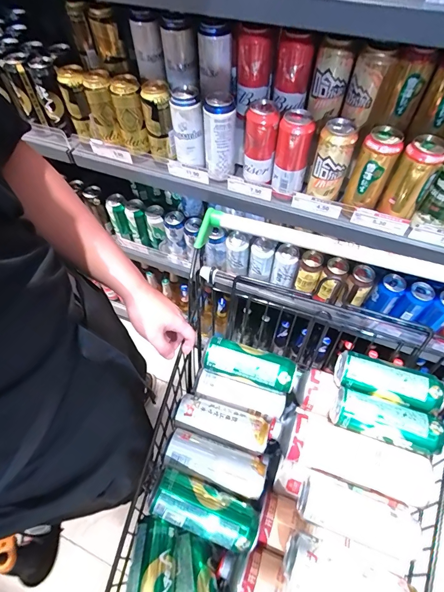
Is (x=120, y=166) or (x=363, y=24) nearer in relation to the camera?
(x=363, y=24)

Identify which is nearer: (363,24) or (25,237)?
(25,237)

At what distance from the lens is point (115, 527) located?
45.29 inches

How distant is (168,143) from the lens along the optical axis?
2.457 ft

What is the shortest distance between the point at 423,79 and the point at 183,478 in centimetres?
79.4

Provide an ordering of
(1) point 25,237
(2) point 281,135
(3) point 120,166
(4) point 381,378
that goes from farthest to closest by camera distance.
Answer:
(3) point 120,166, (2) point 281,135, (4) point 381,378, (1) point 25,237

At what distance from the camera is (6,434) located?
287mm

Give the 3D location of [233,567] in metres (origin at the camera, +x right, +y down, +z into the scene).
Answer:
(0.017, 0.417, 0.507)

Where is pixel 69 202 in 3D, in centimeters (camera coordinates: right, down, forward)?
(-20.1, -12.4, 43.6)

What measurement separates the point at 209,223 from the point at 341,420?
422 mm

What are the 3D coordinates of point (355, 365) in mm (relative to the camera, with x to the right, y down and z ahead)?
(231, 120, 569)

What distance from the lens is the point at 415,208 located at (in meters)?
0.638

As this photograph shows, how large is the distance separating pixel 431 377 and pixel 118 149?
0.813 metres

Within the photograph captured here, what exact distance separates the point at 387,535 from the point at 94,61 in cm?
107.6

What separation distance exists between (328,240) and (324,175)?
0.493ft

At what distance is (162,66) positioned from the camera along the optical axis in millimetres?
709

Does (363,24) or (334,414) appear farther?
(334,414)

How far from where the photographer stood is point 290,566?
463mm

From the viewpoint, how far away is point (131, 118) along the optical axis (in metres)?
0.735

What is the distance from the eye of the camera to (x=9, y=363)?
0.274 metres

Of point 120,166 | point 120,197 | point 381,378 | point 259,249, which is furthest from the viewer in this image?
point 120,197

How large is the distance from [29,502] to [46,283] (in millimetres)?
238

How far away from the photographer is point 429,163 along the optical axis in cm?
55.8
